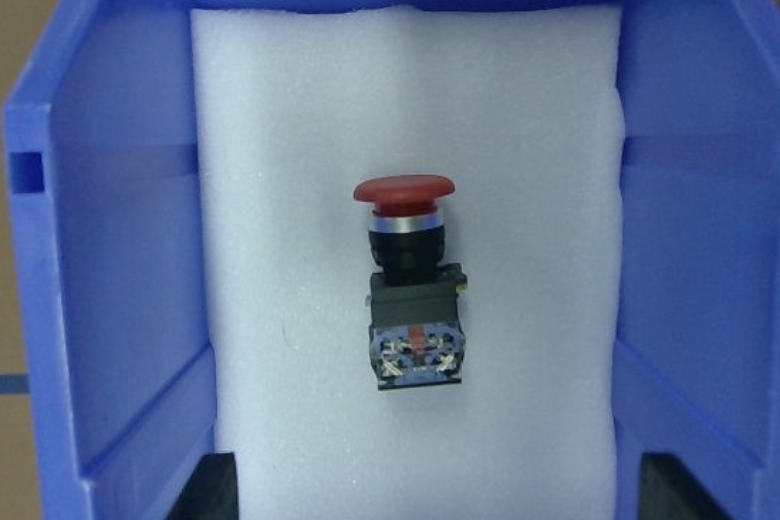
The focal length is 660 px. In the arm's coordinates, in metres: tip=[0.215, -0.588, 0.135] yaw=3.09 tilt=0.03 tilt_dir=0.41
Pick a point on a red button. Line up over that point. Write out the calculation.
Red button: pixel (399, 195)
Where the gripper would land: (432, 354)
Error right in the image ~ -0.012 m
Error up in the image ~ 0.060 m
Image right, in the arm's axes = (cos(yaw), sin(yaw)) = (cos(3.09), sin(3.09)) = (-0.999, 0.052)
Image up, in the arm's axes = (-sin(yaw), cos(yaw)) = (-0.052, -0.999)
Move = error right * image right + error up * image up = -0.012 * (-0.999, 0.052) + 0.060 * (-0.052, -0.999) = (0.009, -0.061) m
Target = tip + move = (0.215, -0.588) + (0.009, -0.061) = (0.224, -0.649) m
Length of the move = sqrt(0.009**2 + (-0.061)**2) = 0.062 m
Lined up to begin with (within 0.02 m)? 0.062 >= 0.02, so no
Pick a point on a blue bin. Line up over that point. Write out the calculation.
Blue bin: pixel (100, 70)
Where the gripper would land: (432, 354)
Error right in the image ~ -0.096 m
Error up in the image ~ 0.100 m
Image right, in the arm's axes = (cos(yaw), sin(yaw)) = (cos(3.09), sin(3.09)) = (-0.999, 0.052)
Image up, in the arm's axes = (-sin(yaw), cos(yaw)) = (-0.052, -0.999)
Move = error right * image right + error up * image up = -0.096 * (-0.999, 0.052) + 0.100 * (-0.052, -0.999) = (0.091, -0.105) m
Target = tip + move = (0.215, -0.588) + (0.091, -0.105) = (0.306, -0.693) m
Length of the move = sqrt(0.091**2 + (-0.105)**2) = 0.139 m
Lined up to begin with (within 0.02 m)? 0.139 >= 0.02, so no
